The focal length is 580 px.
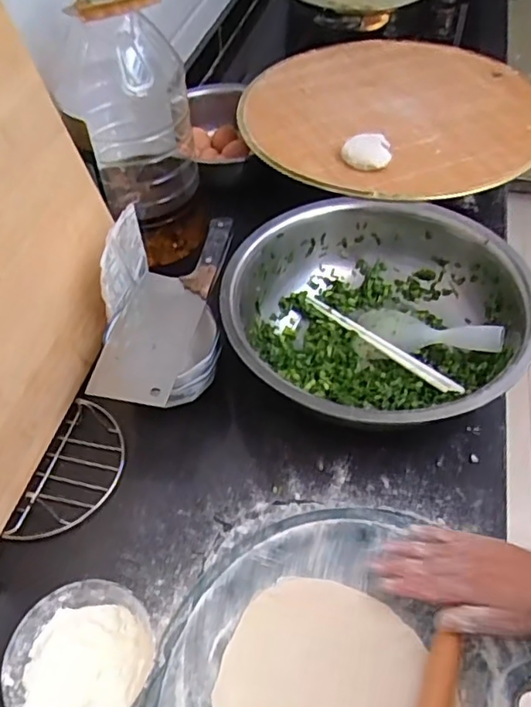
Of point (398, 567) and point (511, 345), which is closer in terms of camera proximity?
point (398, 567)

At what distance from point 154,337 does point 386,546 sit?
1.070 feet

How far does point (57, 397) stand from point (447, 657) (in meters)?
0.474

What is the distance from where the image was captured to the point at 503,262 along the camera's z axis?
0.686 m

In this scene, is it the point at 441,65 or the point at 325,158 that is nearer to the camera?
the point at 325,158

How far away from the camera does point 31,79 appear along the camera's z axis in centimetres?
60.6

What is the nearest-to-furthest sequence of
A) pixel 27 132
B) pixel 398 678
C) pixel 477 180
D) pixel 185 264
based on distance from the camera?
pixel 398 678 → pixel 27 132 → pixel 477 180 → pixel 185 264

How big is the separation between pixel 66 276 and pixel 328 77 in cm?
56.2

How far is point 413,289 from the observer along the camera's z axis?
0.777 metres

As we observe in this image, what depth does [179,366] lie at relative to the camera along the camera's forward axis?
0.622 m

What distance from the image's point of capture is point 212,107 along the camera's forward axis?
1020 mm

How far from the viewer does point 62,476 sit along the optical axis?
626mm

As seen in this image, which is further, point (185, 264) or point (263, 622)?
point (185, 264)

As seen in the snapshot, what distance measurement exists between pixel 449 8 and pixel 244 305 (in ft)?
3.278

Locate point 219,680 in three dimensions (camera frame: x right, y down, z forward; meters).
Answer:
(-0.039, 0.278, 0.479)

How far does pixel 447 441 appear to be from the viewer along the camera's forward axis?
2.121 ft

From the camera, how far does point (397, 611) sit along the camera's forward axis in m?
0.510

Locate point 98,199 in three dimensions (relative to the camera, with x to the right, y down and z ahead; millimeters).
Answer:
(-204, -188, 721)

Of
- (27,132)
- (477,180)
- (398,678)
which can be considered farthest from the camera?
(477,180)

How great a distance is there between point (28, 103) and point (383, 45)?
0.677 metres

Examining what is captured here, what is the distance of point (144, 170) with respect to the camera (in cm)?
75.0

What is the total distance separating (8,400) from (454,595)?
46.1cm

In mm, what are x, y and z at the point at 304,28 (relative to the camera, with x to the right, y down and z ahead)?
(67, -564, 1042)
